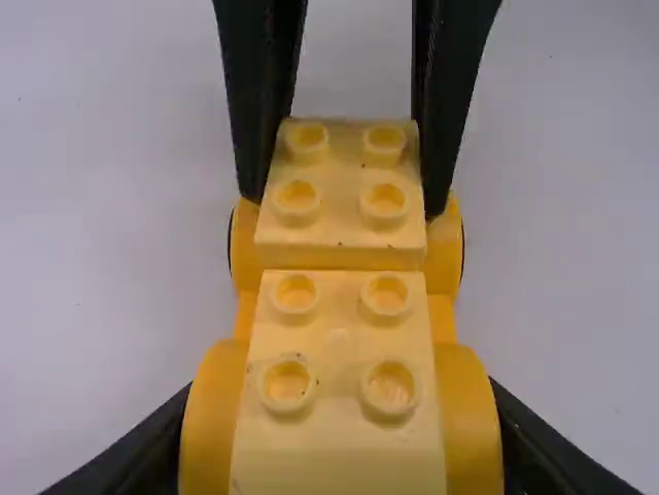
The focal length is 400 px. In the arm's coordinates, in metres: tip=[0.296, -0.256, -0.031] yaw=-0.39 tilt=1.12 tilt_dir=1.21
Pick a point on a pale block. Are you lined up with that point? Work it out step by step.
Pale block: at (340, 196)
Where the gripper would land if it went straight down: (340, 397)
Offset right in the picture ≈ 0.003 m
Offset up in the picture ≈ 0.024 m
Picture right, in the arm's axes = (cos(yaw), sin(yaw)) = (cos(-0.39), sin(-0.39)) = (0.925, -0.380)
Picture up, in the arm's axes = (-sin(yaw), cos(yaw)) = (0.380, 0.925)
Move = offset right * picture right + offset up * picture up = 0.003 * (0.925, -0.380) + 0.024 * (0.380, 0.925) = (0.012, 0.021) m
Target = tip + move = (0.296, -0.256) + (0.012, 0.021) = (0.308, -0.235) m
Length of the move = sqrt(0.012^2 + 0.021^2) = 0.024 m
Lined up (within 0.02 m)? 0.024 >= 0.02, so no
